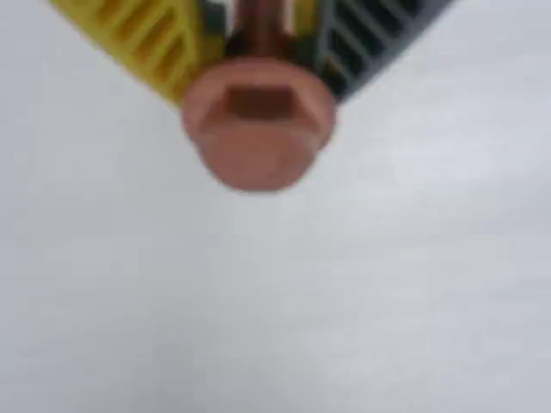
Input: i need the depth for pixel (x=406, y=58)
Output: 0.281 metres
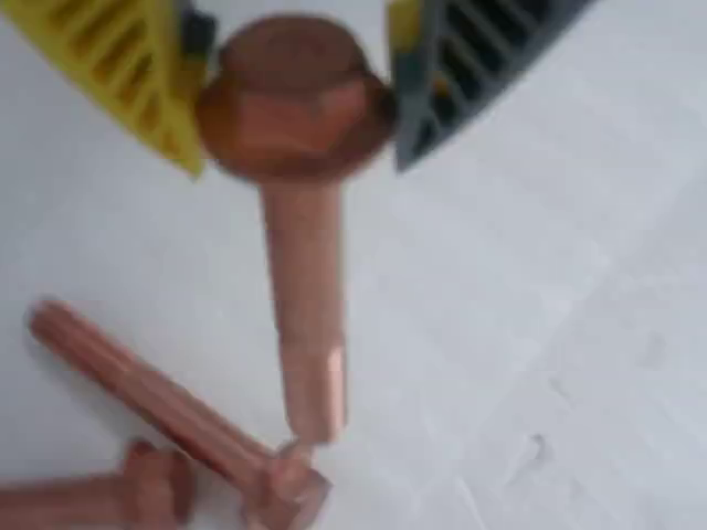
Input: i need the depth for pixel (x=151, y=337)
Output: 0.237 metres
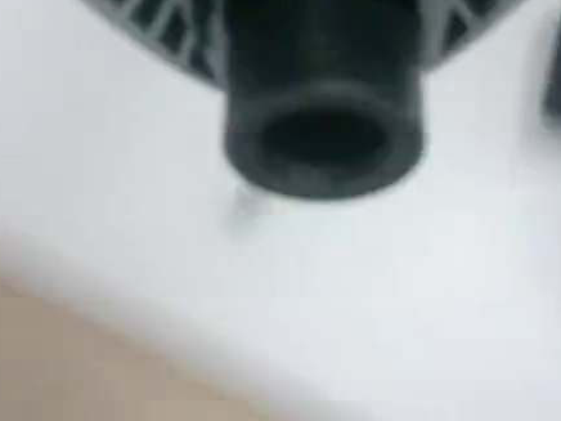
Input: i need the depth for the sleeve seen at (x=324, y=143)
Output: 0.117 metres
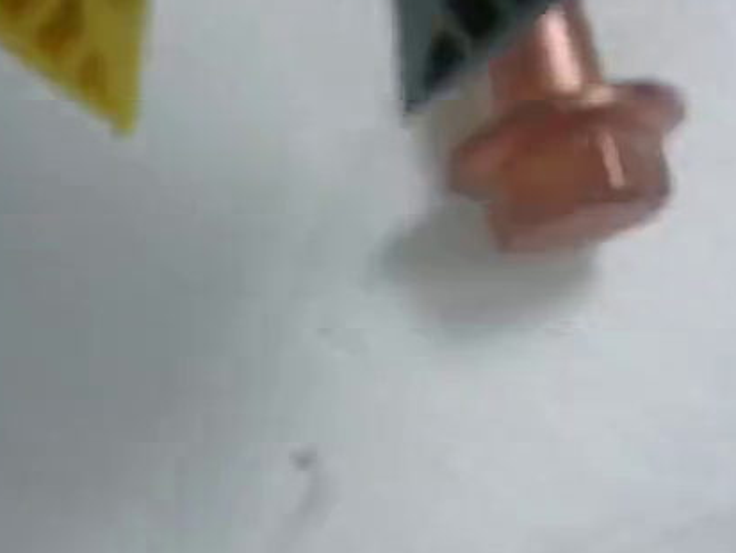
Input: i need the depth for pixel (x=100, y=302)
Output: 0.161 metres
